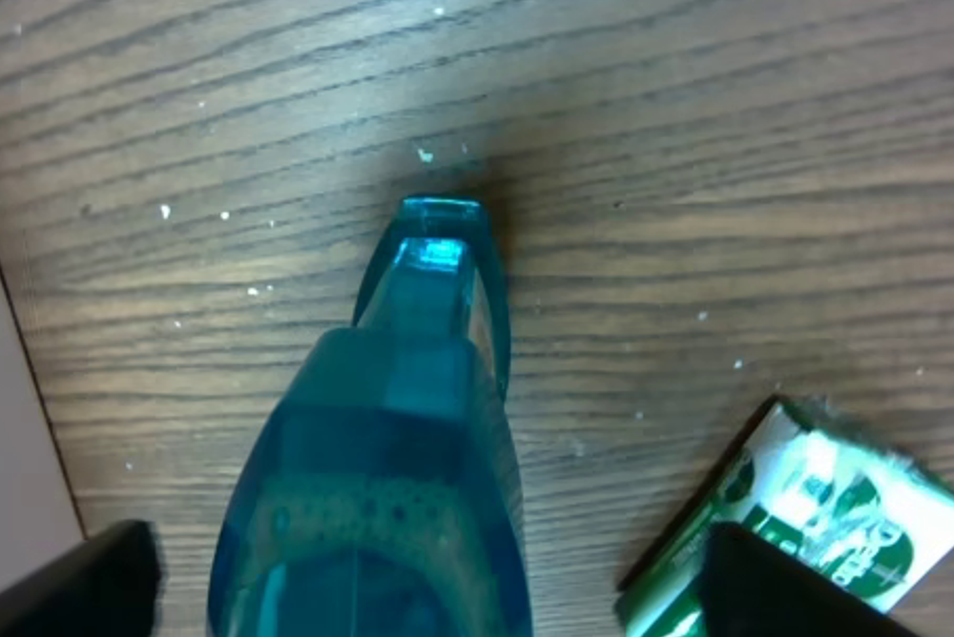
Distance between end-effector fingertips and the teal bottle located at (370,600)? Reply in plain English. Around 2.9 centimetres to the teal bottle located at (370,600).
